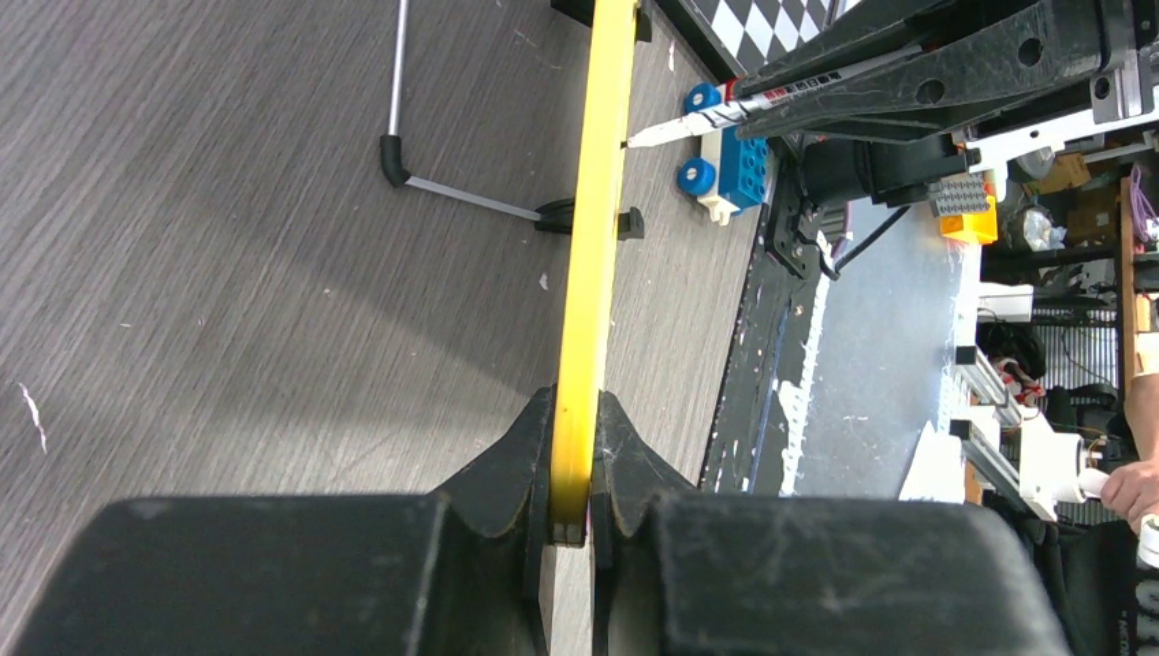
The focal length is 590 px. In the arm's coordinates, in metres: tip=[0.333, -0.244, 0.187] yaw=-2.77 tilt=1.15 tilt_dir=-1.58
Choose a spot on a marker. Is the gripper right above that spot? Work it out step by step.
Marker: at (726, 115)
Spot straight below the gripper: (346, 407)
Error right in the picture ≈ 0.105 m
Error up in the picture ≈ 0.123 m
Picture right, in the arm's axes = (cos(yaw), sin(yaw)) = (cos(-2.77), sin(-2.77)) = (-0.932, -0.363)
Picture up, in the arm's axes = (-sin(yaw), cos(yaw)) = (0.363, -0.932)
Move = error right * picture right + error up * picture up = 0.105 * (-0.932, -0.363) + 0.123 * (0.363, -0.932) = (-0.053, -0.153) m
Goal = tip + move = (0.333, -0.244) + (-0.053, -0.153) = (0.280, -0.397) m
Length of the move = sqrt((-0.053)^2 + (-0.153)^2) = 0.162 m
Lined up (within 0.02 m)? 0.162 >= 0.02, so no
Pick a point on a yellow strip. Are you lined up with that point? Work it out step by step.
Yellow strip: at (614, 26)
Spot straight below the gripper: (346, 407)
Error right in the picture ≈ -0.026 m, ignoring height (the point only appears right of the landing spot because of the viewpoint)
Error up in the picture ≈ 0.067 m
Picture right, in the arm's axes = (cos(yaw), sin(yaw)) = (cos(-2.77), sin(-2.77)) = (-0.932, -0.363)
Picture up, in the arm's axes = (-sin(yaw), cos(yaw)) = (0.363, -0.932)
Move = error right * picture right + error up * picture up = -0.026 * (-0.932, -0.363) + 0.067 * (0.363, -0.932) = (0.049, -0.053) m
Goal = tip + move = (0.333, -0.244) + (0.049, -0.053) = (0.382, -0.297) m
Length of the move = sqrt(0.049^2 + (-0.053)^2) = 0.072 m
Lined up (within 0.02 m)? 0.072 >= 0.02, so no
